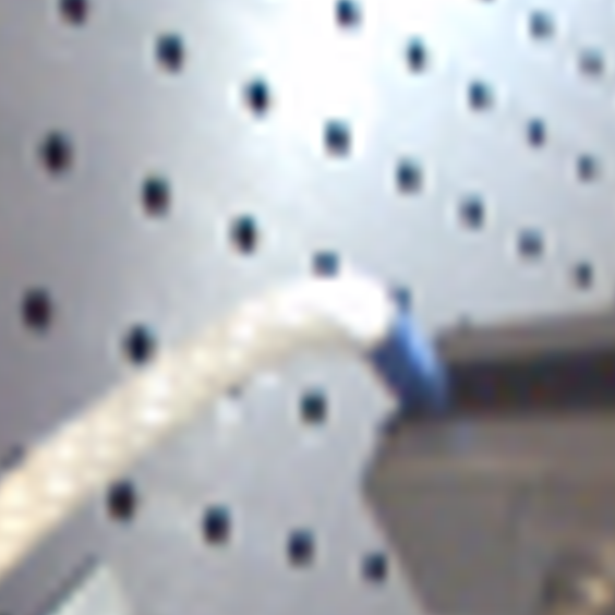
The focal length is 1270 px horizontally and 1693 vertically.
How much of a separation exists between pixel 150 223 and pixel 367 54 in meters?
0.074

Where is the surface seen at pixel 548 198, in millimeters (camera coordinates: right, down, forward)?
(68, -23, 355)

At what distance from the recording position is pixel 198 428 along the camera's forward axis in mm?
268

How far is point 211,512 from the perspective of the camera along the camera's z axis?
28.6cm

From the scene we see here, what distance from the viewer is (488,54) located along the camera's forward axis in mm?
342

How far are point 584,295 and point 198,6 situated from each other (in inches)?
5.65

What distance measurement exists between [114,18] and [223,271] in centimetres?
4.8

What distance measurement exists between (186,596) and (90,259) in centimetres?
5.7

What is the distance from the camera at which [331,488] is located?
29.3 centimetres

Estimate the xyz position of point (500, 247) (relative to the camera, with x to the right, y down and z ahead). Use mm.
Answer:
(52, -12, 339)

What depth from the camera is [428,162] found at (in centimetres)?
32.2

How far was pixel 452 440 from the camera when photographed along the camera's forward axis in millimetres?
125

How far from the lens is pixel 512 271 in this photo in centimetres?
34.1

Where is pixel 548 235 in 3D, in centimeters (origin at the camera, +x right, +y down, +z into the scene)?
(6.8, -1.6, 35.4)

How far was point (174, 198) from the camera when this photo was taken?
268 millimetres

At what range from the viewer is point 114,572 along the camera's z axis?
0.252 metres
